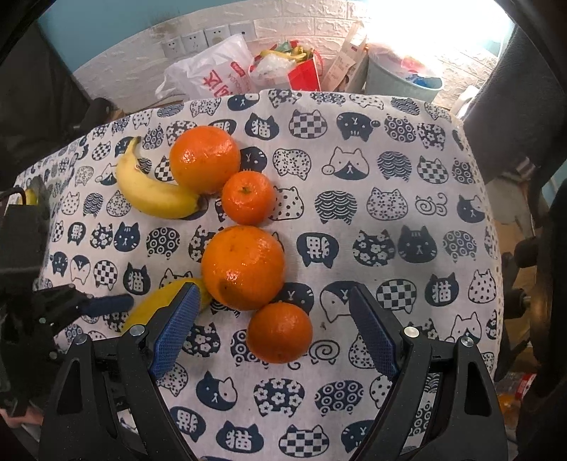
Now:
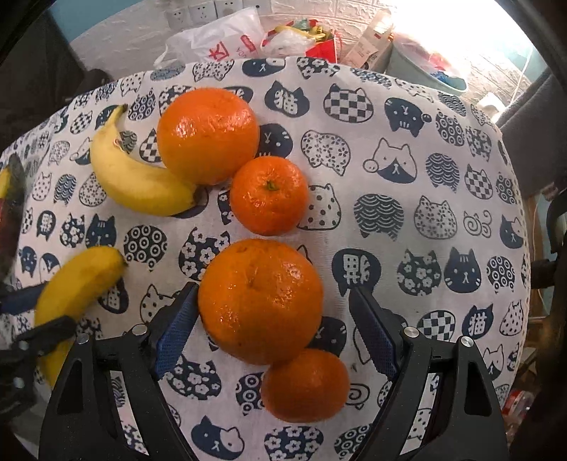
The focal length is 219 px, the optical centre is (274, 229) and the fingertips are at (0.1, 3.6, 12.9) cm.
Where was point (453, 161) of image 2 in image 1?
[404, 156]
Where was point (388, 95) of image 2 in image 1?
[339, 111]
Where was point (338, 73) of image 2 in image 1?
[299, 100]
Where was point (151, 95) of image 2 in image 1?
[160, 129]
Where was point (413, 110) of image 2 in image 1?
[362, 120]
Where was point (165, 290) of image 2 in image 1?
[179, 272]
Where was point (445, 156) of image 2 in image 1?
[396, 153]
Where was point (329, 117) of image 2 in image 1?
[293, 136]
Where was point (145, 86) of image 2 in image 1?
[153, 121]
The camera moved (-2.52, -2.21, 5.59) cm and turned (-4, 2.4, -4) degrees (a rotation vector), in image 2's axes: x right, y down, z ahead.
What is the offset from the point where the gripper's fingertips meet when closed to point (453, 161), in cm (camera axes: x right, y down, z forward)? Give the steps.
Match in image 1: (404, 156)
Lens distortion: too large to triangulate
Depth by eye: about 14.5 cm
Right of the camera: about 16.7 cm
Down from the camera: about -6.3 cm
From the fingertips = (right, down, depth) - fingertips = (16.7, -6.3, 14.5) - (0.1, 3.6, 12.9) = (16.6, -9.9, 1.6) cm
Between the fingers? no
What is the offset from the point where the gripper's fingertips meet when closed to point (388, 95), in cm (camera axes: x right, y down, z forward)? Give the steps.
Match in image 1: (339, 111)
Lens distortion: too large to triangulate
Depth by eye: about 14.3 cm
Right of the camera: about 9.8 cm
Down from the camera: about -11.5 cm
From the fingertips = (right, down, depth) - fingertips = (9.8, -11.5, 14.3) - (0.1, 3.6, 12.9) = (9.7, -15.1, 1.4) cm
Between the fingers? no
